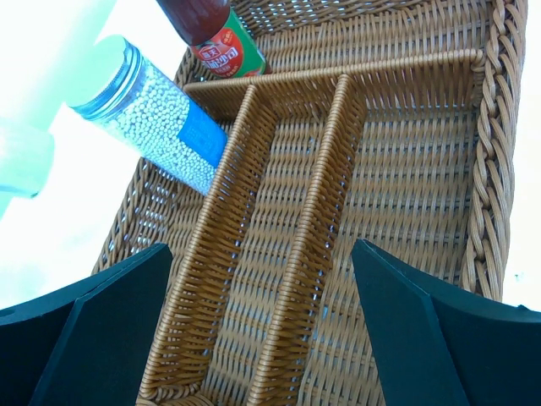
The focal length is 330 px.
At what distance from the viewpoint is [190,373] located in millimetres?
253

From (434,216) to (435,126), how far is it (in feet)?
0.23

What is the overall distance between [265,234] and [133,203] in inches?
5.01

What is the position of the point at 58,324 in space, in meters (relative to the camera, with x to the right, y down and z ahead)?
(-0.047, 0.026, 0.072)

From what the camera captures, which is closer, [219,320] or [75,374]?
[75,374]

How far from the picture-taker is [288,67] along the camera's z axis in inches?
13.57

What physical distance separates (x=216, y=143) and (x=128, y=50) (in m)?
0.09

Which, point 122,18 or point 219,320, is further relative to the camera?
point 122,18

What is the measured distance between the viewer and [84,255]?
1.356 ft

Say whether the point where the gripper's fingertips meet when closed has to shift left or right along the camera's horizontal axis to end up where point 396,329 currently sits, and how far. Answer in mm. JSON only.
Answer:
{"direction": "right", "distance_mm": 42}

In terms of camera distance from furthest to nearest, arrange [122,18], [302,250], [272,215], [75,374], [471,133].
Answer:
[122,18], [272,215], [471,133], [302,250], [75,374]

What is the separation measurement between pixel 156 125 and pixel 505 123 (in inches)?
8.20

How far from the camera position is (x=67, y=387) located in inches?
2.94

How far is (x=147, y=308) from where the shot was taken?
0.12 metres

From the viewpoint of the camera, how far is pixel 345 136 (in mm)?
244

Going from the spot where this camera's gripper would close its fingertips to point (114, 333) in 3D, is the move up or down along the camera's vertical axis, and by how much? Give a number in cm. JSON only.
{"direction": "down", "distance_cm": 1.8}

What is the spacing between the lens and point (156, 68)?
227 millimetres

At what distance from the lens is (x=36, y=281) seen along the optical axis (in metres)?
0.45

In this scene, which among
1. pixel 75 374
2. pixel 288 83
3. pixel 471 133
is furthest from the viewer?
pixel 288 83

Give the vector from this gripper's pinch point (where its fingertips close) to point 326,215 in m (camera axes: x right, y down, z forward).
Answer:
(0.043, -0.013, 0.083)

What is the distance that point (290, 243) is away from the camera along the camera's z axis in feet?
0.89

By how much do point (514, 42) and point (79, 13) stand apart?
2.631 ft

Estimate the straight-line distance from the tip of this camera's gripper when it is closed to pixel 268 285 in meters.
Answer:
0.12

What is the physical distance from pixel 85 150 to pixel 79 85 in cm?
34.2

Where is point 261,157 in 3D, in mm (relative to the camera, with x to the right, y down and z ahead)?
(-9, -44, 304)

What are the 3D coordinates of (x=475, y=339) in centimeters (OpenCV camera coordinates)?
(3.7, 2.4, 5.9)

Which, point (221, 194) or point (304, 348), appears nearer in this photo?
point (304, 348)
